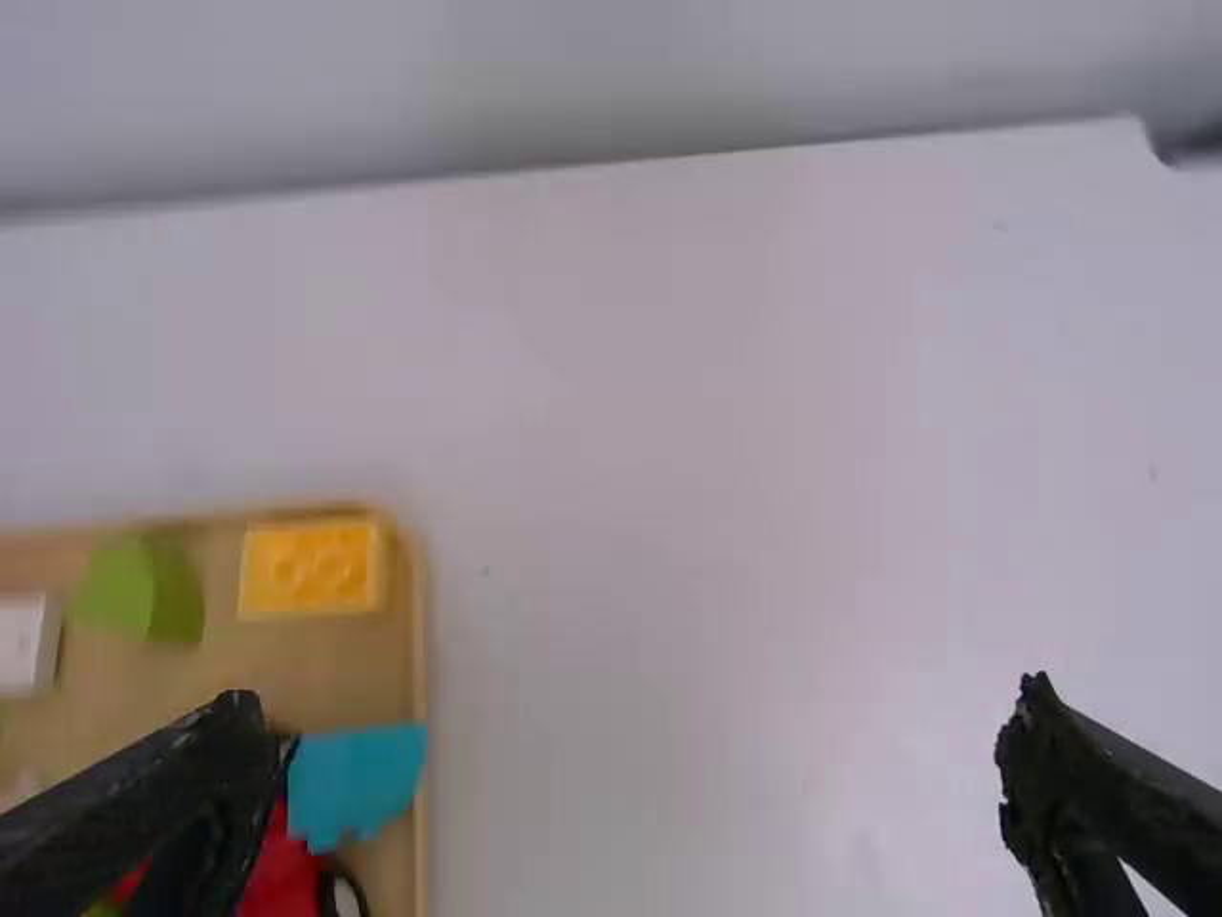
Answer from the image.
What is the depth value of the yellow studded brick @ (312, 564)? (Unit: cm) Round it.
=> 27 centimeters
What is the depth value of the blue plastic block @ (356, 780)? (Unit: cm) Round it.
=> 23 centimeters
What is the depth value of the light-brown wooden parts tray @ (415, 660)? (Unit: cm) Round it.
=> 27 centimeters
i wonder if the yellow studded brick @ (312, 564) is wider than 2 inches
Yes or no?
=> no
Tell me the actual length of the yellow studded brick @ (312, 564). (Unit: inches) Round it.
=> 2 inches
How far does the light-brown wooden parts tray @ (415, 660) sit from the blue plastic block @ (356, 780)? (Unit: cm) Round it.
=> 5 centimeters
